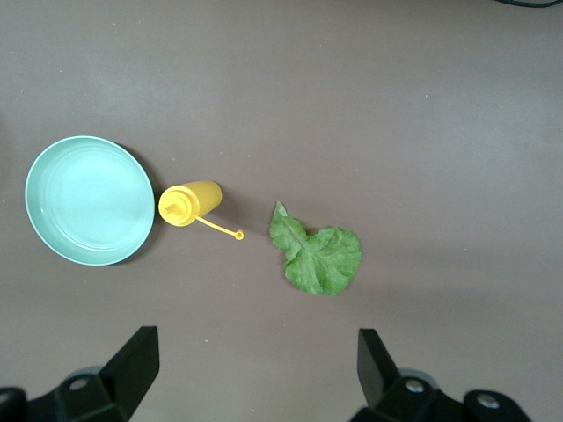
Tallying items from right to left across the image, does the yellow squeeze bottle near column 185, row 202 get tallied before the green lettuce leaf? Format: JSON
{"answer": "no"}
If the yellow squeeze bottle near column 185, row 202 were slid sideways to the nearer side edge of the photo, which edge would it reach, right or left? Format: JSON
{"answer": "left"}
